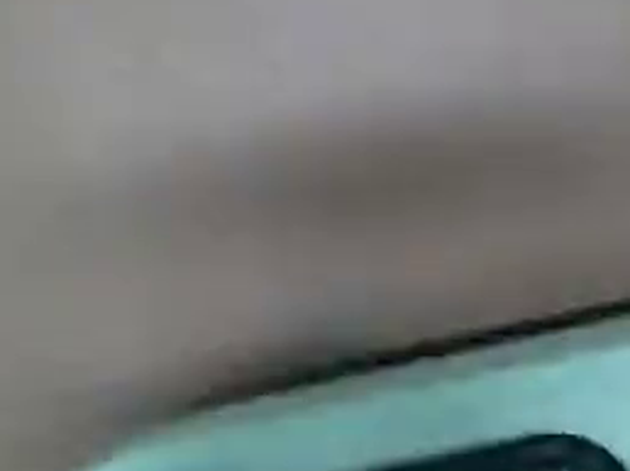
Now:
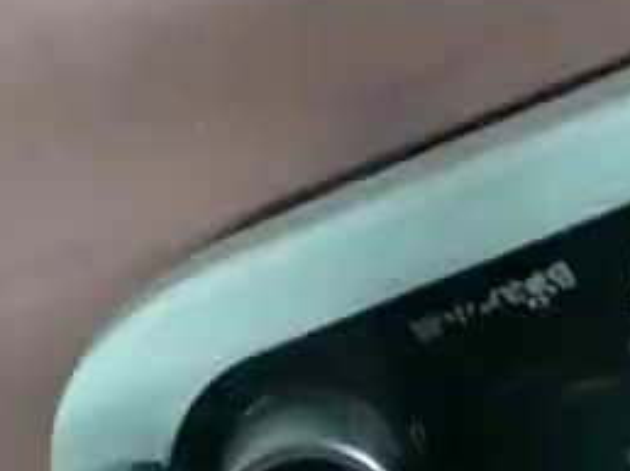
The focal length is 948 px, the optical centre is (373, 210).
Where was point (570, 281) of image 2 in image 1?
out of view
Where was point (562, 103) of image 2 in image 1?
[440, 364]
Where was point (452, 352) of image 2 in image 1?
out of view
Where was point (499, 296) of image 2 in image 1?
out of view
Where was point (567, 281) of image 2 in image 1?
out of view
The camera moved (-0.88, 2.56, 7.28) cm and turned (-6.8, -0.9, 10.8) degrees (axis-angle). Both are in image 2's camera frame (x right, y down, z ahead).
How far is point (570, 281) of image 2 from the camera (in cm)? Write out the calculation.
In image 1: out of view, so can't triangulate
Estimated depth ≈ 16.3 cm
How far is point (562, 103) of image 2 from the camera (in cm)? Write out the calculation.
In image 1: (440, 364)
Lens distortion: small
With the camera's turn undone = (440, 364) rotated by (6.8, 0.9, -10.8) degrees = (471, 235)
Parallax in y = 235 − 103 = 132 px
Pixels from centre = 235 − 210 = 25 px
Depth = (focal length × move down − pixels from centre × move ahead) / parallax = (948 × 2.56 − 25 × 7.28) / 132 = (2426.88 − 182) / 132 = 2244.88 / 132 = 17.0 cm
